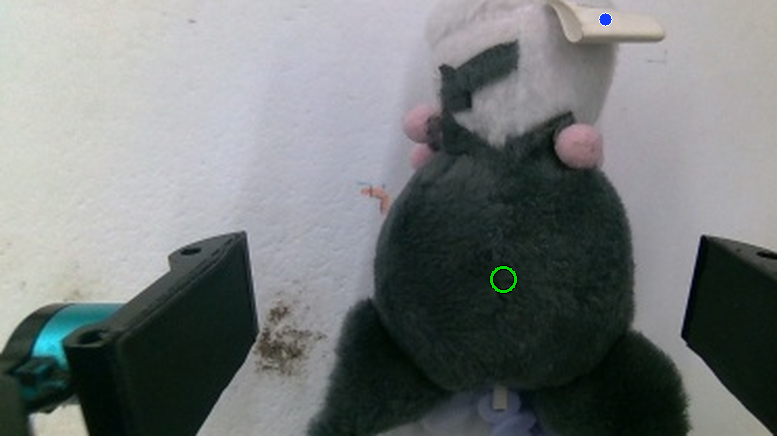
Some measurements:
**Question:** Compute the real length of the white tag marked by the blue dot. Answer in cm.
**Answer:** 2.2 cm

